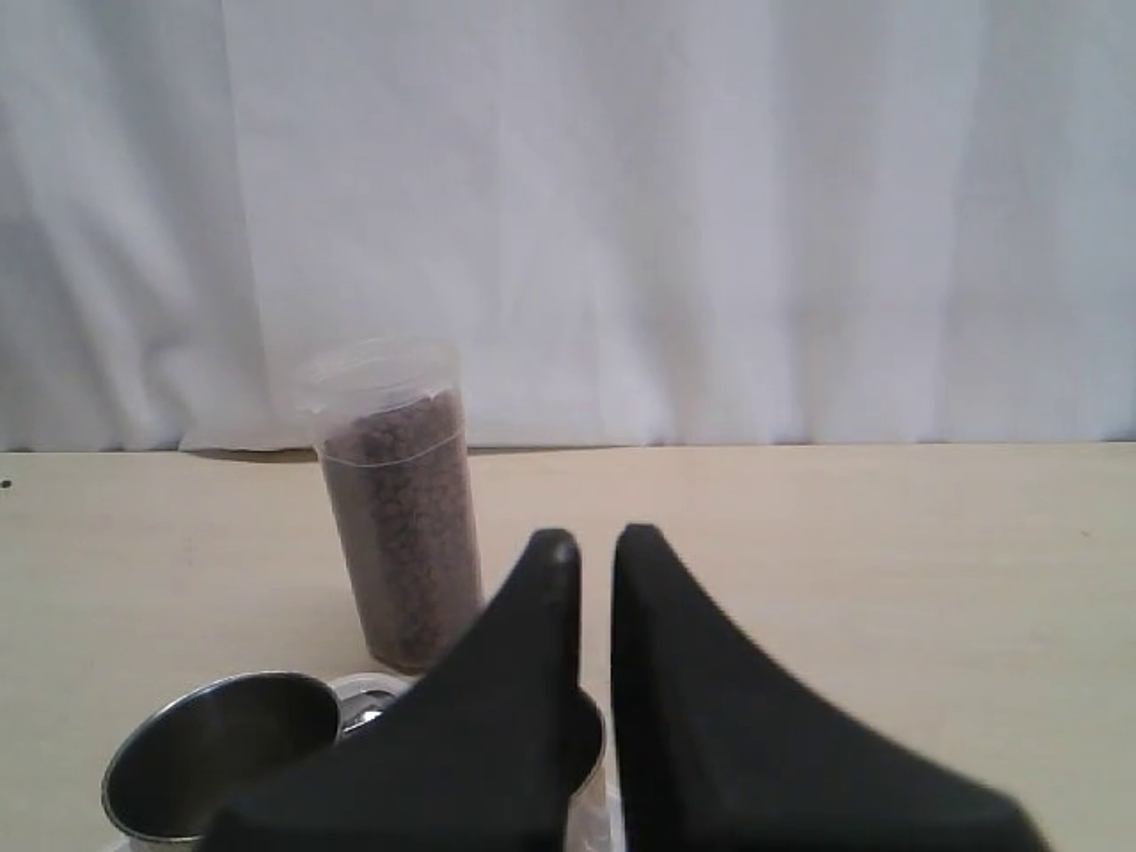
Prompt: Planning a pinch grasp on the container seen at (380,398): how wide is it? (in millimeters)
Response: 73

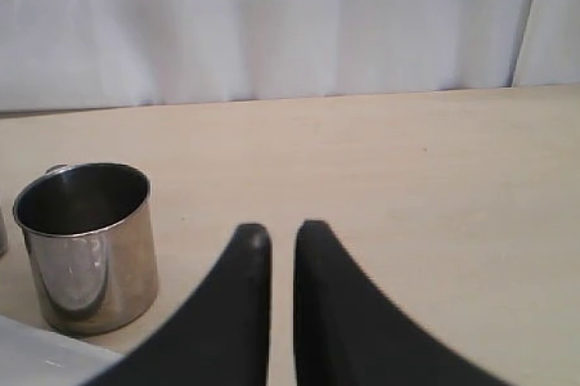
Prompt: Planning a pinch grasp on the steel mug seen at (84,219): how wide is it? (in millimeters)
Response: 75

